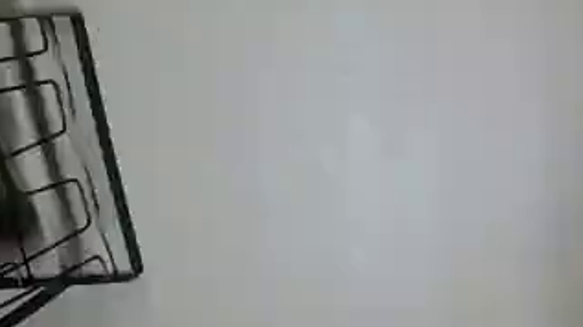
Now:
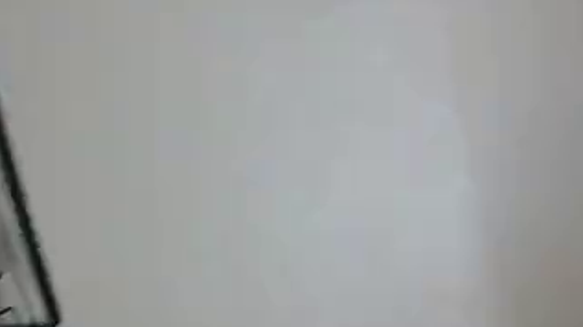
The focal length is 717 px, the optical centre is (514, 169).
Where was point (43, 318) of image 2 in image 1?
[126, 268]
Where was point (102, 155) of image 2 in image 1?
[189, 109]
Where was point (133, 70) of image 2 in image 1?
[223, 27]
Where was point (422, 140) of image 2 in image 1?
[499, 99]
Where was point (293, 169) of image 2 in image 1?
[373, 126]
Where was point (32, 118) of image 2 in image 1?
[123, 72]
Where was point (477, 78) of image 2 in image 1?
[555, 39]
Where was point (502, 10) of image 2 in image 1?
out of view
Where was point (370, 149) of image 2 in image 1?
[449, 107]
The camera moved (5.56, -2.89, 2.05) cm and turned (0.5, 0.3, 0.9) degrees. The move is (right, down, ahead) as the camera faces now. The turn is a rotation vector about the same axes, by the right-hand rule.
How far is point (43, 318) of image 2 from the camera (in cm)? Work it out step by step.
In image 1: (126, 268)
Lens distortion: too large to triangulate
Depth by eye ~ 59.5 cm
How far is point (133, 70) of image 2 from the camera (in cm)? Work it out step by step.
In image 1: (223, 27)
Lens distortion: small
With the camera's turn undone = (223, 27) rotated by (-0.5, -0.3, -0.9) degrees = (217, 38)
Disparity in x = 217 - 133 = 84 px
Pixels from centre = 217 - 514 = -297 px
Depth = (focal length * move right - pixels from centre * move ahead) / disparity = (717 * 5.56 - (-297) * 2.05) / 84 = (3986.52 - (-608.85)) / 84 = 4595.37 / 84 = 54.7 cm
